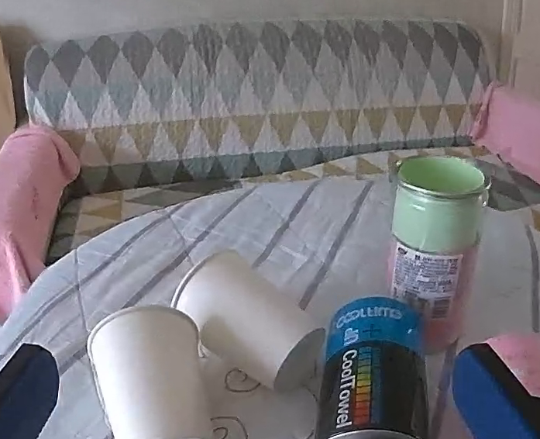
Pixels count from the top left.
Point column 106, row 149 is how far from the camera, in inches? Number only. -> 51.0
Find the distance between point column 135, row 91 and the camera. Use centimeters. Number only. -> 128.2
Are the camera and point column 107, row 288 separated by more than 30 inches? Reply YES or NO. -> NO.
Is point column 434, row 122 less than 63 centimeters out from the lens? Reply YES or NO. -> NO.
